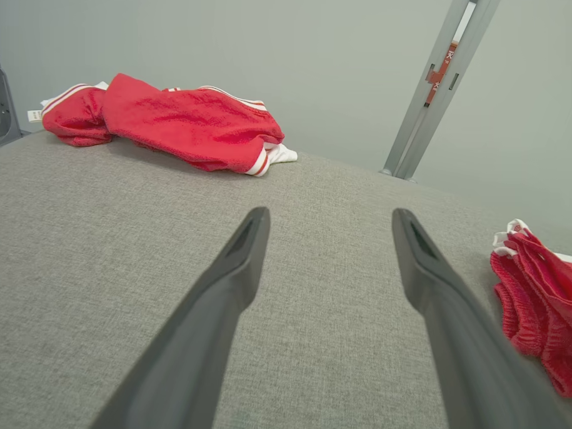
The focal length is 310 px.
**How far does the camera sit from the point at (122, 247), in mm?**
Looks like 243 mm.

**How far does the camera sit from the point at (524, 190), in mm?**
Looks like 705 mm.

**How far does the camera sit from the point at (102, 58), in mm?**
Looks like 719 mm.

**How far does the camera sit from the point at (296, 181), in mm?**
Looks like 360 mm.

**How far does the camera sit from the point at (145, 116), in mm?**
Looks like 334 mm.

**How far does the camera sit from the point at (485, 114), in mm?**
Looks like 623 mm.

